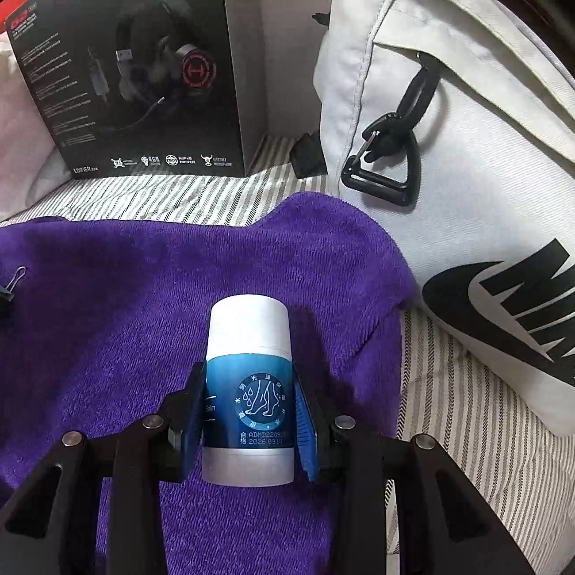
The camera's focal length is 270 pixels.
| the foot balm stick aperture needed | 1.2 inches |
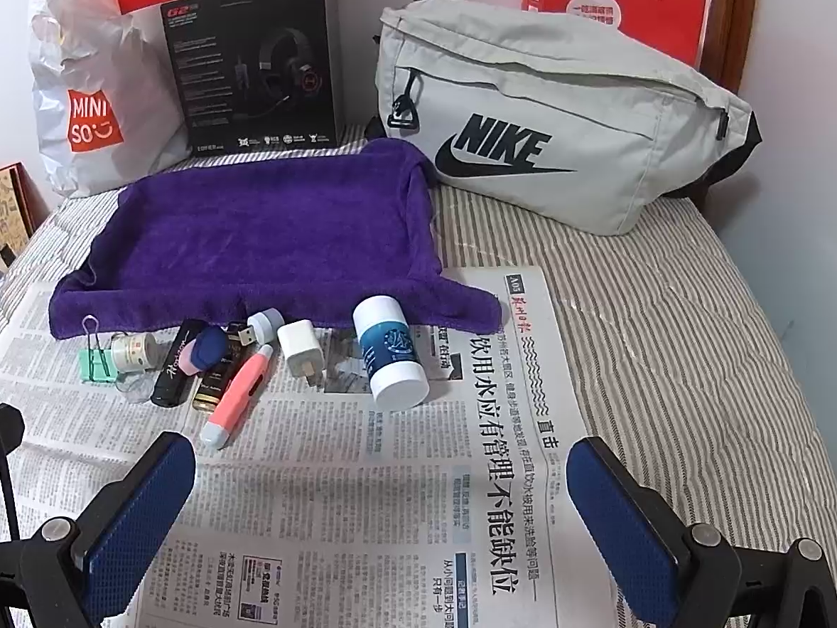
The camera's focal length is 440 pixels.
| the small white cap at 398,387 aperture needed | 1.4 inches |
